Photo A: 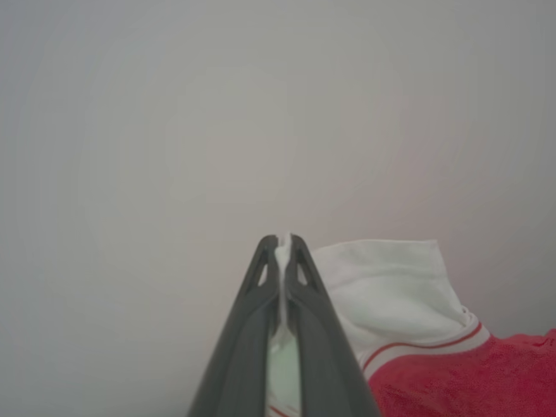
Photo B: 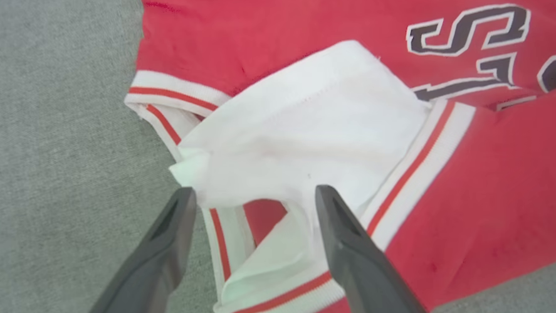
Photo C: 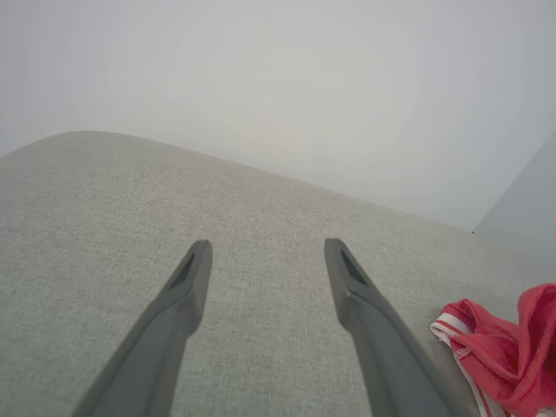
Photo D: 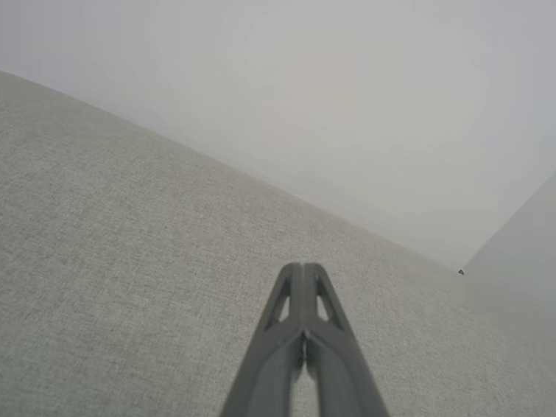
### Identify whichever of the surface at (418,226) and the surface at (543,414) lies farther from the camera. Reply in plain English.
I'd go with the surface at (418,226).

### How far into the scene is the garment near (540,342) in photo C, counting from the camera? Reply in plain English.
0.177 m.

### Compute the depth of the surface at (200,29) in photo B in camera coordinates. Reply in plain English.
Looks like 0.188 m.

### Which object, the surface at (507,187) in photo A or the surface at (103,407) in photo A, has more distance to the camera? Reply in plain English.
It would be the surface at (103,407) in photo A.

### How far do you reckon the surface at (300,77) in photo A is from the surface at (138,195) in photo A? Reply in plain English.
I get 0.157 m.

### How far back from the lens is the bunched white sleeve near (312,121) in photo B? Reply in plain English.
Its depth is about 0.160 m.

